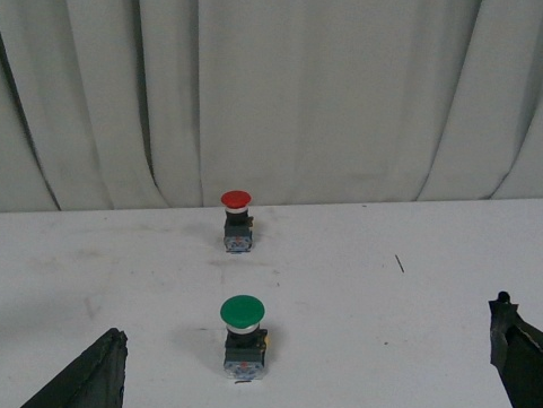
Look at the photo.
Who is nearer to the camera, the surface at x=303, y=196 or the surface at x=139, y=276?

The surface at x=139, y=276.

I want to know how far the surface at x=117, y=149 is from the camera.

I'd say 63 cm.

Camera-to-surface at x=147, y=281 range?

Roughly 54 cm from the viewpoint.

